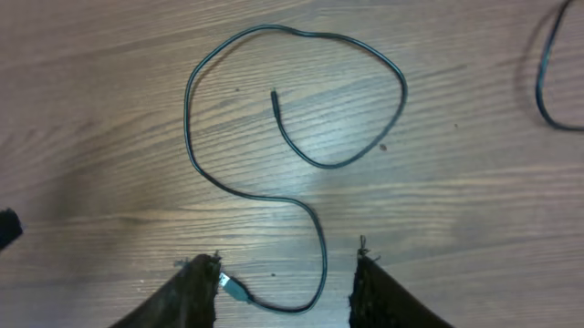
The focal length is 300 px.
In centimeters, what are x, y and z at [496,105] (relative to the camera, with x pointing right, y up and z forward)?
(22.2, 6.2, 31.3)

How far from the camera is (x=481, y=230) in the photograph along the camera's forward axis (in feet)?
1.017

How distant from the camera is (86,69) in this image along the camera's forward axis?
1.230 ft

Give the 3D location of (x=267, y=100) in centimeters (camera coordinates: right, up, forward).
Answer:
(-2.5, 7.2, 34.4)

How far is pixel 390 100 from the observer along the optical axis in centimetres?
32.7

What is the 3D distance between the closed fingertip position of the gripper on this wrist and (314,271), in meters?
0.252

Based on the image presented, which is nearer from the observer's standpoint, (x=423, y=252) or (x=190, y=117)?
(x=423, y=252)

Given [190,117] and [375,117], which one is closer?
[375,117]

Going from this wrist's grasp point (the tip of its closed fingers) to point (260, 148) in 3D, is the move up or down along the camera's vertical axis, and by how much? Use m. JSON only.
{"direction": "up", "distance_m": 0.052}

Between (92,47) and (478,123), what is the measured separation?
0.471 metres

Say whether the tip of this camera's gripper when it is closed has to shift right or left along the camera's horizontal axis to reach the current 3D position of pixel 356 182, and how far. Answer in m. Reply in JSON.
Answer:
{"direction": "right", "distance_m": 0.074}

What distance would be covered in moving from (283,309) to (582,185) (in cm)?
33.9

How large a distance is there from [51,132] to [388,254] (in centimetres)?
44.0

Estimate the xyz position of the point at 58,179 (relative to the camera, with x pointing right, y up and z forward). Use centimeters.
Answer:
(-29.3, -2.2, 37.3)

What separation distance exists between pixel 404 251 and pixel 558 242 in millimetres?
153

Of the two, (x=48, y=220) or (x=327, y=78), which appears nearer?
(x=327, y=78)

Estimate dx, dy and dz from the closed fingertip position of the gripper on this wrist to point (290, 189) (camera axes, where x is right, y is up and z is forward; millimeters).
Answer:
(1, 4, 242)

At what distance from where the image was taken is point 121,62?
36.9cm

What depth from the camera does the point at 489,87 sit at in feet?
1.034

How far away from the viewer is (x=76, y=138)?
14.66 inches

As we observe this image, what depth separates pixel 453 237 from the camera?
313mm

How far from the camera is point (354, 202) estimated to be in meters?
0.327

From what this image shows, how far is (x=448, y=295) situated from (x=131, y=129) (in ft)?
1.344

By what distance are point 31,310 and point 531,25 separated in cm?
67.3

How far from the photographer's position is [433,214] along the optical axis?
12.47 inches
